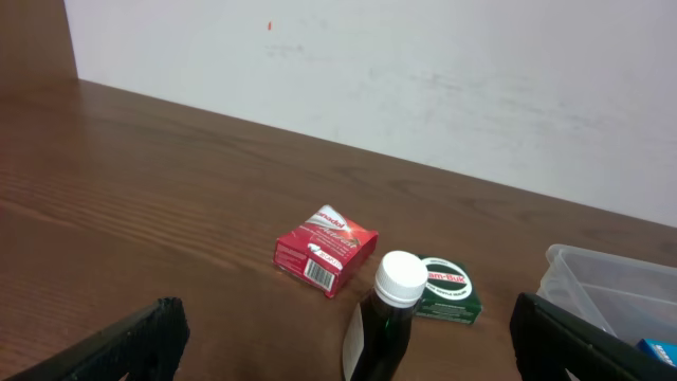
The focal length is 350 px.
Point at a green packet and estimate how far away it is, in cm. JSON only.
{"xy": [450, 303], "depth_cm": 31.5}
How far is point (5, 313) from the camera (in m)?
0.245
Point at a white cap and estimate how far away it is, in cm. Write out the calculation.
Position in the image: (403, 271)
Endpoints: (390, 304), (411, 254)
Size in the image = √((411 − 390)² + (304 − 254)²) = 54 px
Physical size ≈ 3.4 cm
Depth = focal length × physical size / size in the image = 350 × 3.4 / 54 = 22.0 cm
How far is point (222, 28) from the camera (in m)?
0.555
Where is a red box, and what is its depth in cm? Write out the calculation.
Position in the image: (323, 250)
Endpoints: (295, 229), (358, 268)
Size in the image = √((358 − 295)² + (268 − 229)²) = 74 px
Physical size ≈ 7.3 cm
Depth = focal length × physical size / size in the image = 350 × 7.3 / 74 = 34.5 cm
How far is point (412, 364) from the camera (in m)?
0.280
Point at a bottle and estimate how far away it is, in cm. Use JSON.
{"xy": [379, 328], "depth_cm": 21.4}
